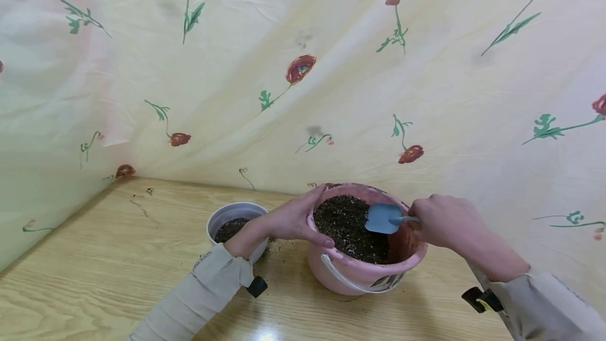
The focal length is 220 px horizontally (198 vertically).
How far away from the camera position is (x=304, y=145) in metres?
0.594

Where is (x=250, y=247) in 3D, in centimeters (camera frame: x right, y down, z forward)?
(-6.9, 13.2, 35.0)

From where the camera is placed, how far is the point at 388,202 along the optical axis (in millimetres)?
482

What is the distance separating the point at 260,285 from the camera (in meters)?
0.363

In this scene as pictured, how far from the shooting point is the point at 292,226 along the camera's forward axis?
361 millimetres

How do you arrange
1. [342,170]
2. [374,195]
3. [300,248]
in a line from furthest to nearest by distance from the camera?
[342,170], [300,248], [374,195]

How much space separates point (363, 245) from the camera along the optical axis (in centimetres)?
47.8

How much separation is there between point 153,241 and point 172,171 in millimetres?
245

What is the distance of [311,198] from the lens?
41.1 cm

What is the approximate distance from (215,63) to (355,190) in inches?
16.89

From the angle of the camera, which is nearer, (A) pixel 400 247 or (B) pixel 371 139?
(A) pixel 400 247

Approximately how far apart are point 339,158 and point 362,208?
0.177 meters

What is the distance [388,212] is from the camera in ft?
1.543

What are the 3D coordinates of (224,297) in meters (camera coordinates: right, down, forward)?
(-0.101, 0.200, 0.319)

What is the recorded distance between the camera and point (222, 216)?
50.2 centimetres

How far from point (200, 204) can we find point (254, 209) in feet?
0.726

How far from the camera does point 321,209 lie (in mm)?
472

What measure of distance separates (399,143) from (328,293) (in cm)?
41.8

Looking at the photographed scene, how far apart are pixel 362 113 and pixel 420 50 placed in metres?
0.164

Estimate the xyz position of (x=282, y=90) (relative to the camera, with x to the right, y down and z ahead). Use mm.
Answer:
(-29, -198, 499)

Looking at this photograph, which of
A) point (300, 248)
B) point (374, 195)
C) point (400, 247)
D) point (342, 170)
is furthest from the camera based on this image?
point (342, 170)

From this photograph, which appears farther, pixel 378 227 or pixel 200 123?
pixel 200 123

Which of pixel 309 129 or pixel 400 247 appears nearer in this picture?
pixel 400 247
